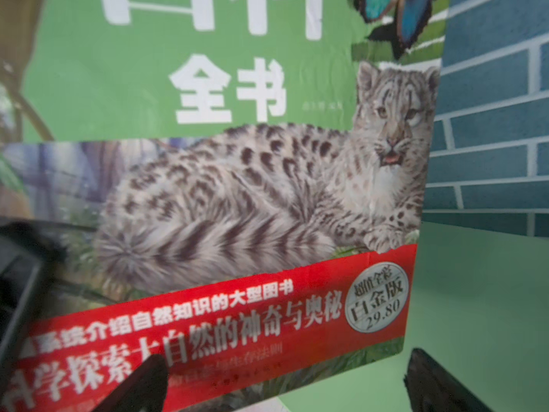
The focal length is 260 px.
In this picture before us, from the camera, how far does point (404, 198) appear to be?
113 mm

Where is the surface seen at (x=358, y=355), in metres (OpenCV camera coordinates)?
(0.042, 0.069, 0.126)

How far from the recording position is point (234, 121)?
86 mm

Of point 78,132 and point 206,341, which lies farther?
point 206,341

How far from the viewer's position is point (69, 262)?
0.074 m

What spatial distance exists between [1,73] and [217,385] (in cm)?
11.2

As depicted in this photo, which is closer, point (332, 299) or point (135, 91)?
point (135, 91)

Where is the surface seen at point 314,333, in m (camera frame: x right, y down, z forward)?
(0.018, 0.053, 0.114)

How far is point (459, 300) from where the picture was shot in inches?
7.38

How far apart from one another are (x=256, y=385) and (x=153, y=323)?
0.054 metres

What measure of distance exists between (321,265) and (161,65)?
86mm

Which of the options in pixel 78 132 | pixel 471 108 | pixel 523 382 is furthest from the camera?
pixel 471 108

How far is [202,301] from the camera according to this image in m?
0.090

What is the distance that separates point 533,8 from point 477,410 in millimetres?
260

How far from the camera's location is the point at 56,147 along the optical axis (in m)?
0.073

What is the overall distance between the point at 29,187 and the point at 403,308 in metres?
0.152

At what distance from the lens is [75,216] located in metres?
0.073

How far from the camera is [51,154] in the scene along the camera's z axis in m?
0.073

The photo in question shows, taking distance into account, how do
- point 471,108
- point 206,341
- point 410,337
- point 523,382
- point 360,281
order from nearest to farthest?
1. point 206,341
2. point 360,281
3. point 523,382
4. point 410,337
5. point 471,108

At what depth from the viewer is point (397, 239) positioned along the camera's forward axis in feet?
0.384

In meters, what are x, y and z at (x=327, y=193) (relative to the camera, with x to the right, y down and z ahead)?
(0.021, -0.004, 0.102)

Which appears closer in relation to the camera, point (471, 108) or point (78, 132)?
point (78, 132)

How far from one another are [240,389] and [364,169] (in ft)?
0.324
